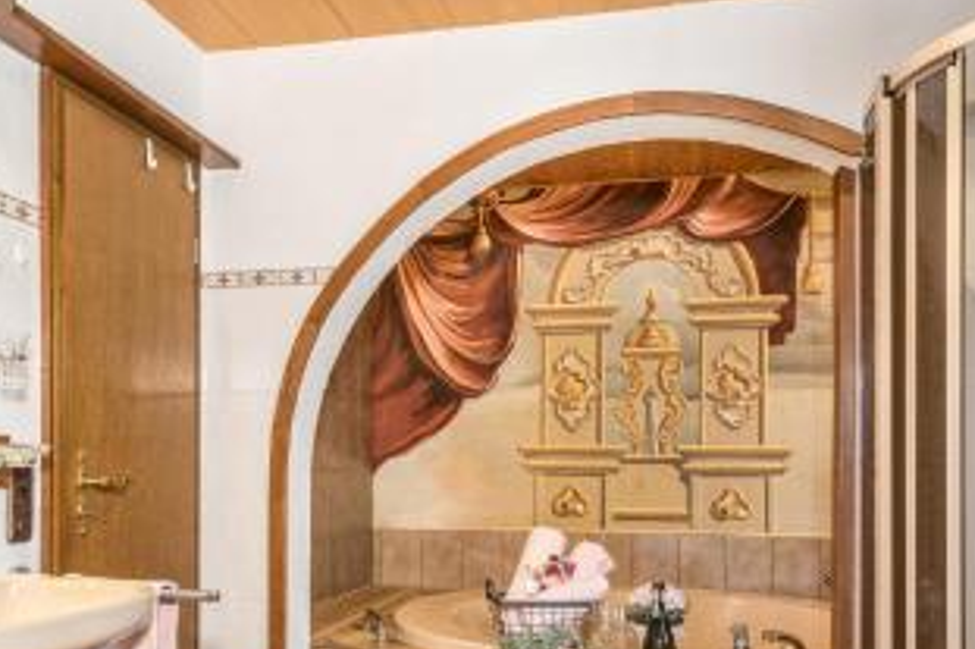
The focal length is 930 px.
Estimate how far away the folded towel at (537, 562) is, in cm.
303.6
